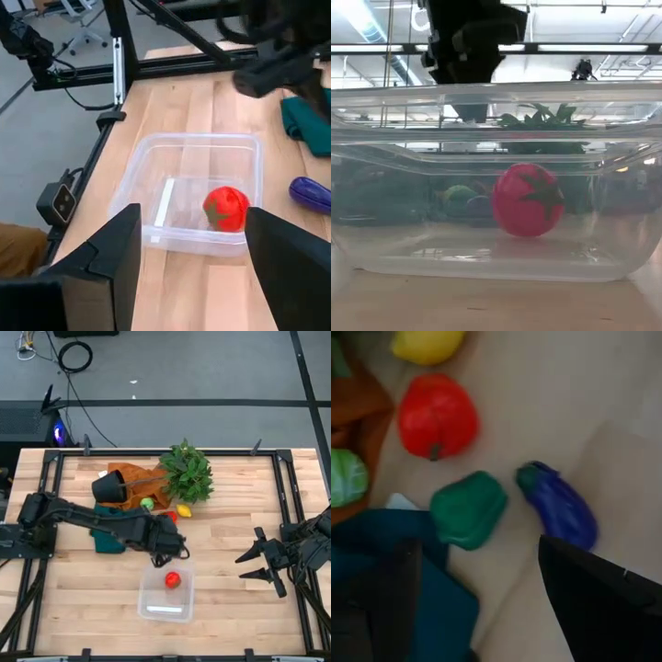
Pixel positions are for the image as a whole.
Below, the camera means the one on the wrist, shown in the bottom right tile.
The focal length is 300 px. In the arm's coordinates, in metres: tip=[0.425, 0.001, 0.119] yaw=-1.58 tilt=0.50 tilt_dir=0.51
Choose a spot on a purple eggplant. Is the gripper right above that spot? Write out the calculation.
Purple eggplant: at (558, 503)
Going straight down, the gripper lands at: (510, 536)
Gap right in the image ≈ 0.034 m
Gap up in the image ≈ 0.022 m
Image right, in the arm's axes = (cos(yaw), sin(yaw)) = (cos(-1.58), sin(-1.58)) = (-0.009, -1.000)
Image up, in the arm's axes = (-sin(yaw), cos(yaw)) = (1.000, -0.009)
Move = gap right × image right + gap up × image up = 0.034 × (-0.009, -1.000) + 0.022 × (1.000, -0.009) = (0.022, -0.034) m
New position = tip + move = (0.425, 0.001) + (0.022, -0.034) = (0.447, -0.033) m
Length of the move = √(0.022² + (-0.034)²) = 0.040 m
Lined up (within 0.02 m)? 0.040 ≥ 0.02, so no
